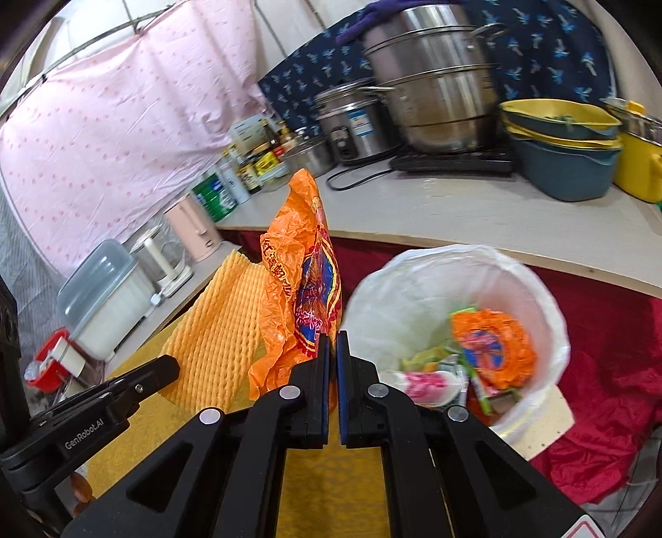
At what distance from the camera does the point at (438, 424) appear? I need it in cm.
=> It's about 6.7 cm away.
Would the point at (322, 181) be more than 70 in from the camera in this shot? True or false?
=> false
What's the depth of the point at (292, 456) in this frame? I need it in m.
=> 0.212 m.
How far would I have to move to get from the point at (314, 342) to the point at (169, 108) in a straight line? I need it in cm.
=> Straight line: 120.1 cm.
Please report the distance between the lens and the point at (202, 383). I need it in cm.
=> The camera is 15.2 cm from the point at (202, 383).
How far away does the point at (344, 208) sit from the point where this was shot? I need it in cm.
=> I'd estimate 53.2 cm.
